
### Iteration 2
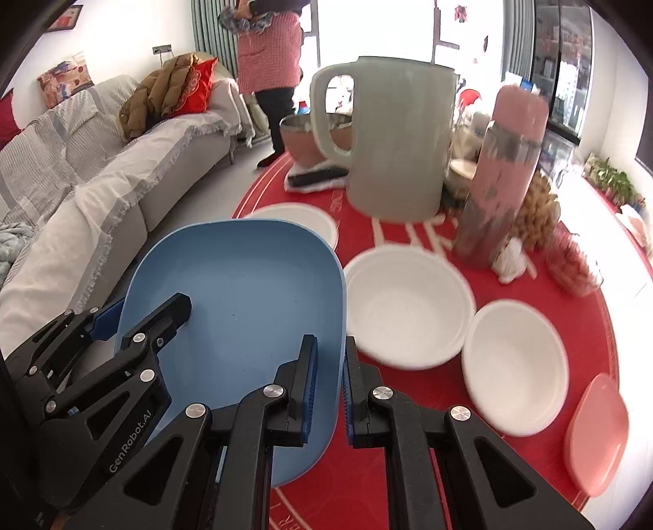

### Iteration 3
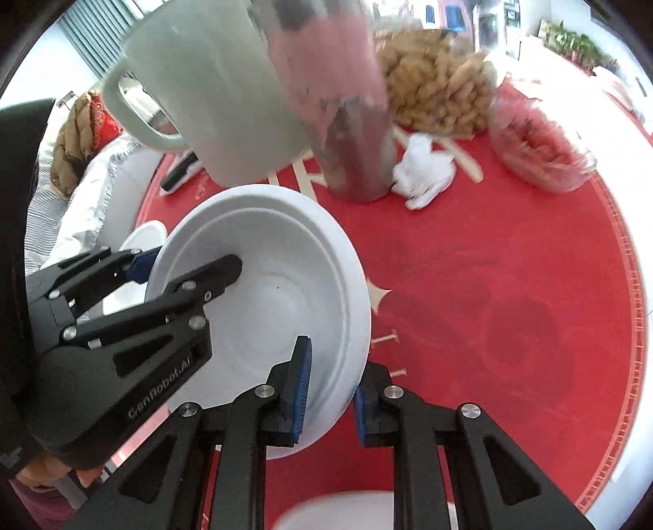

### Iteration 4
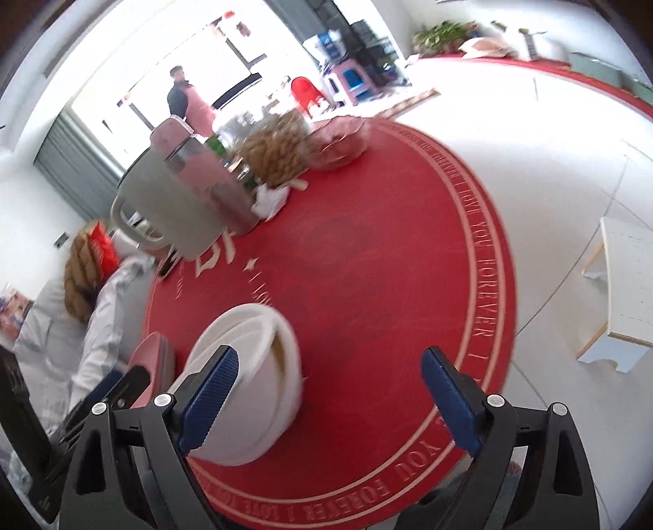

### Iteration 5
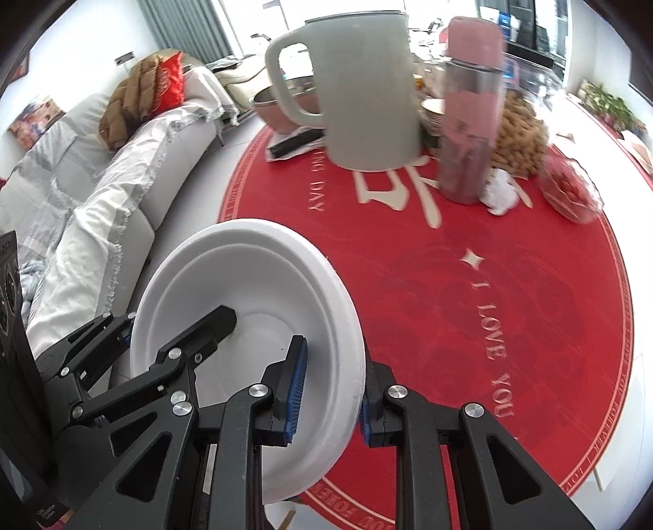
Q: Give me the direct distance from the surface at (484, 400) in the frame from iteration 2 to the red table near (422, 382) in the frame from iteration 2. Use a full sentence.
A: distance from the surface at (484, 400) in the frame from iteration 2 to the red table near (422, 382) in the frame from iteration 2 is roughly 2.6 inches
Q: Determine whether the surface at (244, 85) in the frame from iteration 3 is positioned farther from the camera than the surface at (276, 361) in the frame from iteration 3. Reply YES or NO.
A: YES
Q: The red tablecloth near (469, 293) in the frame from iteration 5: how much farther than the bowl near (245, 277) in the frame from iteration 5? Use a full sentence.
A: With the bowl near (245, 277) in the frame from iteration 5 set to zero depth, the red tablecloth near (469, 293) in the frame from iteration 5 sits at 3.9 inches.
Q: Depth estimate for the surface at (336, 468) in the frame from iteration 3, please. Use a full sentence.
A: Seen from the camera, the surface at (336, 468) in the frame from iteration 3 lies at a depth of 5.5 inches.
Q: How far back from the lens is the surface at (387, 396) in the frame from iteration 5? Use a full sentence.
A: The estimated depth of the surface at (387, 396) in the frame from iteration 5 from the camera is 3.0 inches.
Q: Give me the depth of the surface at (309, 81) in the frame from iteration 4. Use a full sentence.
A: The surface at (309, 81) in the frame from iteration 4 lies at roughly 86.0 inches from the camera.
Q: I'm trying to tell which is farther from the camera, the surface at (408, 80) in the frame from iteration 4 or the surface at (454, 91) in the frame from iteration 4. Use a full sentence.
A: Of the surface at (408, 80) in the frame from iteration 4 and the surface at (454, 91) in the frame from iteration 4, the camera is farther from the surface at (408, 80) in the frame from iteration 4.
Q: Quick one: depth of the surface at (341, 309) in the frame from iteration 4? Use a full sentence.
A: Looking through the camera, the surface at (341, 309) in the frame from iteration 4 is about 8.4 inches away.
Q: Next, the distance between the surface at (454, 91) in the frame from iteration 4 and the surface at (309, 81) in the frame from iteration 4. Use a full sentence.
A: The distance from the surface at (454, 91) in the frame from iteration 4 to the surface at (309, 81) in the frame from iteration 4 is 67.8 inches.
